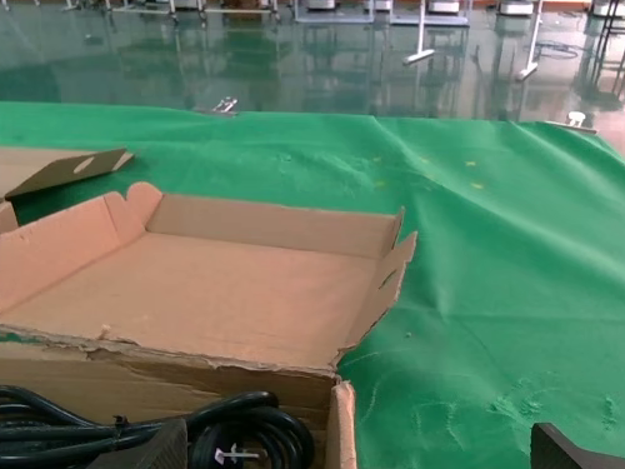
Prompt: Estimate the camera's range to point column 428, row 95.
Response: 2.94 m

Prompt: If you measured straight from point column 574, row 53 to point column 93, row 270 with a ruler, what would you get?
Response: 4.03 m

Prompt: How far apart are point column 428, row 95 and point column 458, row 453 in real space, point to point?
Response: 2.91 m

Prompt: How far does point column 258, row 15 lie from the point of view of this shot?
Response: 4.87 m

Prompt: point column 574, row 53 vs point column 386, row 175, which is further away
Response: point column 574, row 53

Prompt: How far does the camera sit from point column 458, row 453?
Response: 0.26 m

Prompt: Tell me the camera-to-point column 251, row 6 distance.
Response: 4.99 m

